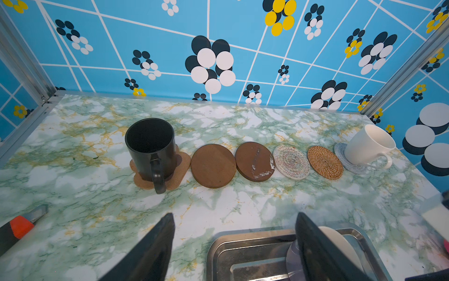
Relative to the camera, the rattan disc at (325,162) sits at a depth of 46.5 centimetres.
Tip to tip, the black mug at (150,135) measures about 12.1 centimetres.
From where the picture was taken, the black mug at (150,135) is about 32.7 centimetres away.
